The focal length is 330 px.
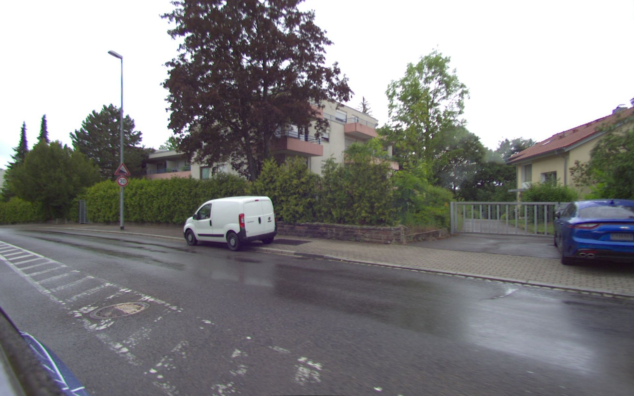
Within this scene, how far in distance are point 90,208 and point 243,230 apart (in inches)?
918

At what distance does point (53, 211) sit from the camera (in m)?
33.1

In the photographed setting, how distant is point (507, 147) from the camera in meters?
62.3

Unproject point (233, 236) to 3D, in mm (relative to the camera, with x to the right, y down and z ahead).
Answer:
(-2527, 1259, 10658)

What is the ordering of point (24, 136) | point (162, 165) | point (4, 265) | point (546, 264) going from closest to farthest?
point (546, 264), point (4, 265), point (162, 165), point (24, 136)

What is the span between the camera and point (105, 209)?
83.7ft

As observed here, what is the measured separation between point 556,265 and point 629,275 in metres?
1.23

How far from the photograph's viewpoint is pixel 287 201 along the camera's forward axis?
13.7 m

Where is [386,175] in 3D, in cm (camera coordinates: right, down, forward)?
(253, -72, 1121)

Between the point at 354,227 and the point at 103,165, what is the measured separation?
36376 millimetres

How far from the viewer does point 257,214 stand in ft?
35.7

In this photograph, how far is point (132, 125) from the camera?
40552 mm

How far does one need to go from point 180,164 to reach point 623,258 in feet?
132

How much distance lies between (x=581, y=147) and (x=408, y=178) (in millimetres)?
17058

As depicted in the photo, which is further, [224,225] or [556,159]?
[556,159]

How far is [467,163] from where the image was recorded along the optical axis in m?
57.0

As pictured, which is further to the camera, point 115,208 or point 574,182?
point 115,208

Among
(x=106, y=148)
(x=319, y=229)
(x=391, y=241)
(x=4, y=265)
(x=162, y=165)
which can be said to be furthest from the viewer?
(x=162, y=165)

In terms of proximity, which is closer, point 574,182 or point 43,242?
point 43,242

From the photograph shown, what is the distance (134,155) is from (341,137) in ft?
78.2

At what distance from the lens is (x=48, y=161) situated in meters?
29.3

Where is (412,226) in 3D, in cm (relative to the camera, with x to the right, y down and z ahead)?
(356, 102, 1165)

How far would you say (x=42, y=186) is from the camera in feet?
94.5
